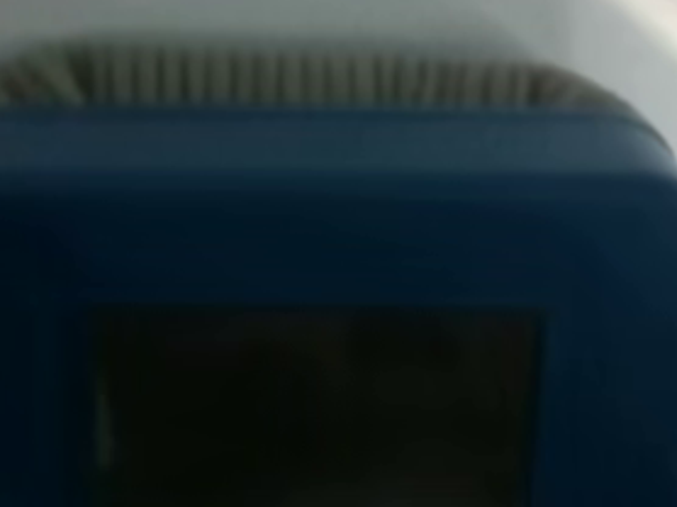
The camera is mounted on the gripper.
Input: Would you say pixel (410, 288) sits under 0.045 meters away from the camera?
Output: no
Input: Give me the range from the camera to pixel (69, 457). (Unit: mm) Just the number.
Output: 99
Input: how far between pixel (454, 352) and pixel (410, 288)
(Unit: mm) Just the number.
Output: 6
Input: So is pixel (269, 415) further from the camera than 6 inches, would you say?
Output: no
